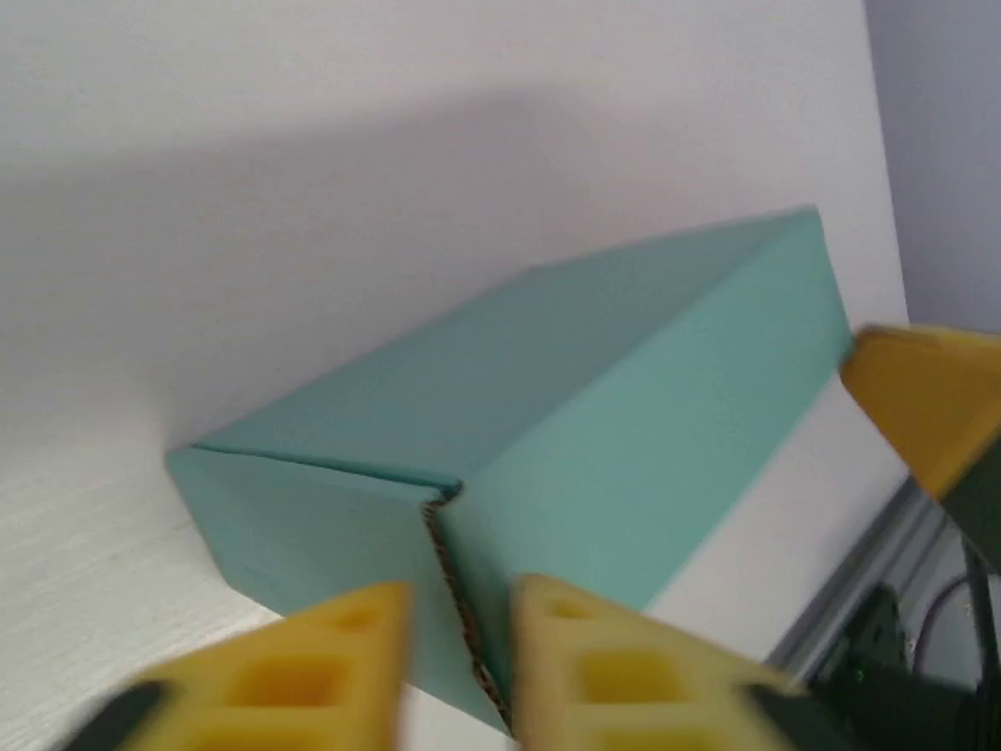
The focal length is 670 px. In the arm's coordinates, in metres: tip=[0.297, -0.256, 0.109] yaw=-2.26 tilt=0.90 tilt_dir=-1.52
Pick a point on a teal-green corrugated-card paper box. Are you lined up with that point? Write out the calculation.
Teal-green corrugated-card paper box: pixel (571, 425)
Where the gripper would land if lowered vertically: (459, 610)
Gap right in the picture: about 0.018 m
Gap up in the picture: about 0.025 m
Picture right, in the arm's axes = (cos(yaw), sin(yaw)) = (cos(-2.26), sin(-2.26)) = (-0.636, -0.772)
Picture up, in the arm's axes = (-sin(yaw), cos(yaw)) = (0.772, -0.636)
Move = gap right * picture right + gap up * picture up = 0.018 * (-0.636, -0.772) + 0.025 * (0.772, -0.636) = (0.008, -0.030) m
Goal = tip + move = (0.297, -0.256) + (0.008, -0.030) = (0.305, -0.286) m
Distance to move = sqrt(0.008^2 + (-0.030)^2) = 0.031 m
Lined up (within 0.02 m)? 0.031 >= 0.02, so no
